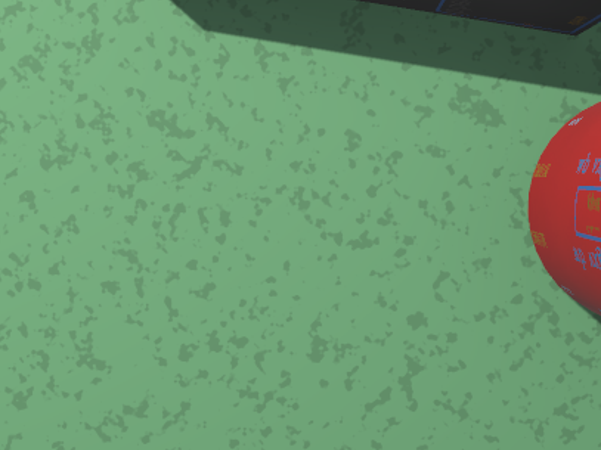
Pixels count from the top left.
Prompt: From this vantage point, how far off is pixel (x=442, y=126)? Roughly is fine. Write numbers in words.
Response: Twenty-eight centimetres.

Prompt: Give me the depth of pixel (x=417, y=267). Roughly is fine. Write numbers in words.
Response: Twenty-eight centimetres.

Prompt: Could you estimate how far pixel (x=595, y=111) is from the camera? Roughly is fine. Write numbers in words.
Response: Twenty-five centimetres.

Prompt: Guess how far pixel (x=473, y=255) is from the lens. Roughly is fine. Write numbers in words.
Response: Twenty-eight centimetres.

Prompt: How much distance separates the camera from pixel (x=281, y=359)? Roughly is fine. Write numbers in words.
Response: Twenty-eight centimetres.

Prompt: How far into the scene is pixel (x=513, y=25), counting from the camera? Roughly is fine. Write numbers in words.
Response: Twenty-seven centimetres.

Prompt: how far apart pixel (x=513, y=25) and pixel (x=417, y=267)
Roughly is fine. Write numbers in words.
Response: Nine centimetres.

Prompt: How far from the camera would you say pixel (x=526, y=244) is? Roughly is fine. Write numbers in words.
Response: Twenty-eight centimetres.

